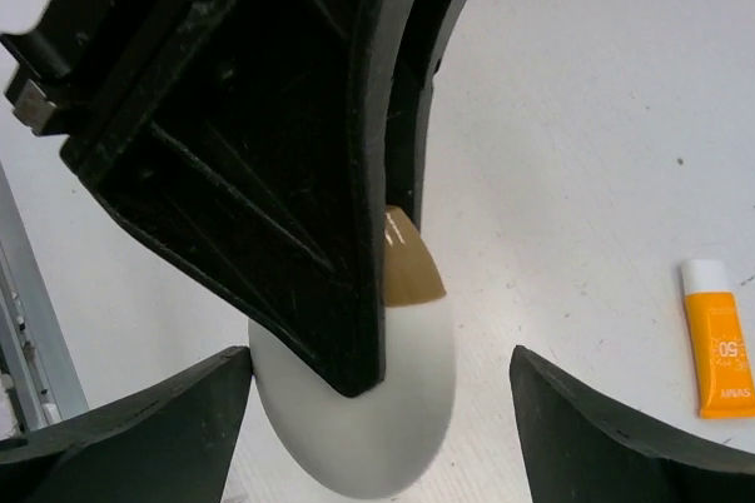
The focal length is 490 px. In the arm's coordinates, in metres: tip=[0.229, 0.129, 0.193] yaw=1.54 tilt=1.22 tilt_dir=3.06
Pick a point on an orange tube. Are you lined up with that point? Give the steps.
Orange tube: at (721, 340)
Where the gripper would land, going straight down: (380, 360)
Gap right in the image ≈ 0.260 m
Gap up in the image ≈ 0.060 m
Image right, in the arm's axes = (cos(yaw), sin(yaw)) = (cos(1.54), sin(1.54)) = (0.031, 1.000)
Image up, in the arm's axes = (-sin(yaw), cos(yaw)) = (-1.000, 0.031)
Move = gap right × image right + gap up × image up = 0.260 × (0.031, 1.000) + 0.060 × (-1.000, 0.031) = (-0.052, 0.262) m
New position = tip + move = (0.229, 0.129) + (-0.052, 0.262) = (0.177, 0.391) m
Distance to move = √((-0.052)² + 0.262²) = 0.267 m
Lined up (within 0.02 m)? 0.267 ≥ 0.02, so no
